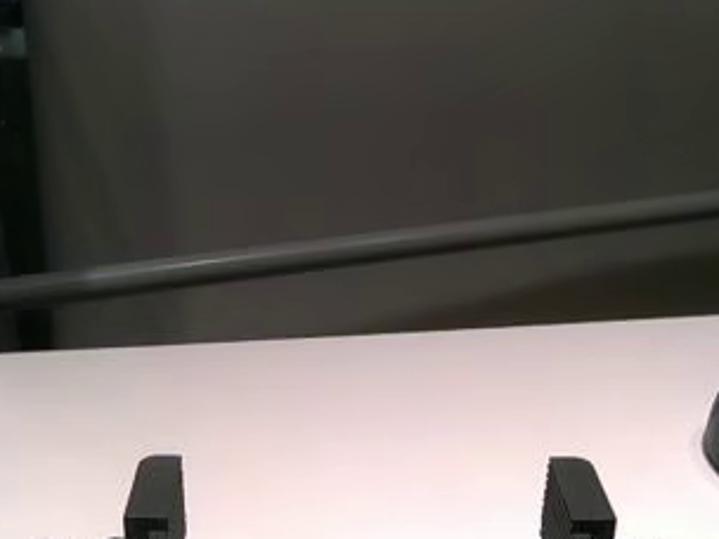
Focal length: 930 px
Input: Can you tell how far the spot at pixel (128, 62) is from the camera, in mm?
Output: 840mm
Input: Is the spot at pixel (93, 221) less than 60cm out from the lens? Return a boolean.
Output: False
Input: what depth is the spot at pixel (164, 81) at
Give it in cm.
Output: 85cm
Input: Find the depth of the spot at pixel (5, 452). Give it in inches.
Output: 16in
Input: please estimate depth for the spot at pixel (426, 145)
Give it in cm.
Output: 94cm
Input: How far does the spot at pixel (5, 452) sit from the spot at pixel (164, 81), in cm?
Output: 53cm
